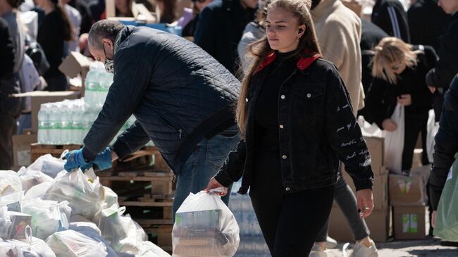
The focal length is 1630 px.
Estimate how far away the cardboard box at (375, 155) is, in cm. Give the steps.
Edges: (372, 136), (382, 173)
Real size ≈ 31.0 cm
Size in the image = sqrt((382 - 372)^2 + (173 - 136)^2) = 38 px
Distance = focal length * real size / size in the image = 1630 * 31.0 / 38 = 1329.7 cm
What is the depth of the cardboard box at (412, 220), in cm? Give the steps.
Edges: (392, 221), (428, 221)
Real size ≈ 29.2 cm
Size in the image = 428 - 392 = 36 px
Distance = focal length * real size / size in the image = 1630 * 29.2 / 36 = 1322.1 cm
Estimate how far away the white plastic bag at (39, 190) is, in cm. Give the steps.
Edges: (24, 195), (50, 185)
Real size ≈ 17.4 cm
Size in the image = sqrt((50 - 24)^2 + (195 - 185)^2) = 28 px
Distance = focal length * real size / size in the image = 1630 * 17.4 / 28 = 1012.9 cm
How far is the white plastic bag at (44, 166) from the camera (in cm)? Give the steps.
Edges: (27, 168), (64, 161)
Real size ≈ 25.0 cm
Size in the image = sqrt((64 - 27)^2 + (168 - 161)^2) = 38 px
Distance = focal length * real size / size in the image = 1630 * 25.0 / 38 = 1072.4 cm
